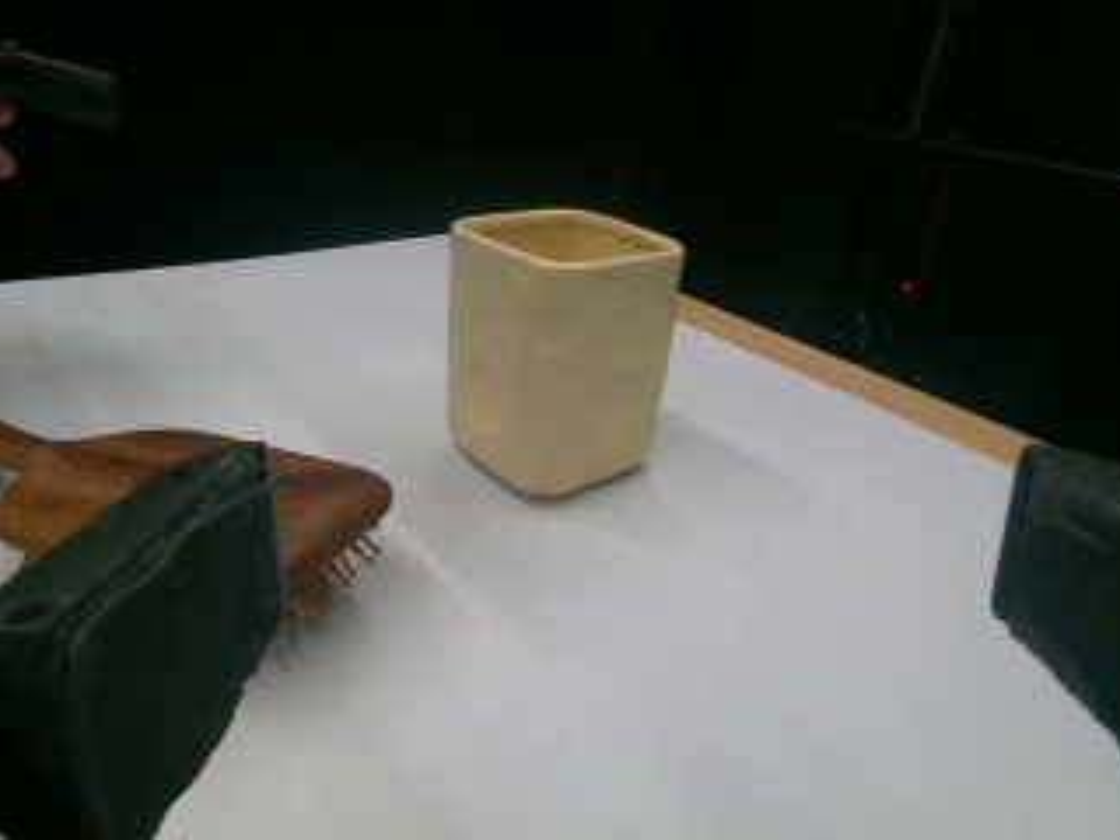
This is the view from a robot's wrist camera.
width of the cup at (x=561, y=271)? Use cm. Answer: 9.7cm
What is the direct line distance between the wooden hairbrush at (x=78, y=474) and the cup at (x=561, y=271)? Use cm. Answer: 18.2cm
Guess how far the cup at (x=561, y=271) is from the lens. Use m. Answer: 0.286m
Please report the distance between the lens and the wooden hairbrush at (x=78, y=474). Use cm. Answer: 25.6cm
